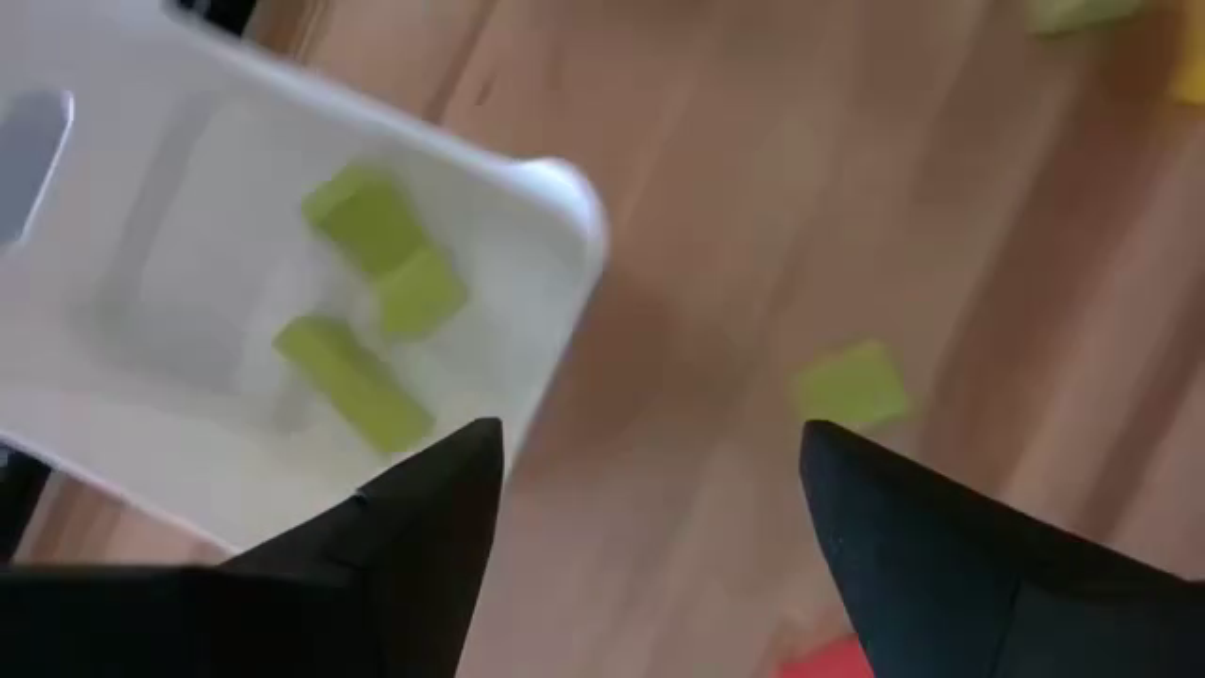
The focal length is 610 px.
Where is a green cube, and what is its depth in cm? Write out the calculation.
Pixel: (315, 341)
Opposite edges: (296, 321), (413, 441)
Span in pixels = sqrt((413 - 296)**2 + (441 - 321)**2) = 168 px
Physical span ~ 6.2 cm
Distance = focal length * physical span / span in pixels = 610 * 6.2 / 168 = 22.5 cm
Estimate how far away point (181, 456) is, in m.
0.203
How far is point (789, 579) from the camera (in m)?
0.243
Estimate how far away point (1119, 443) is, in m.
0.234
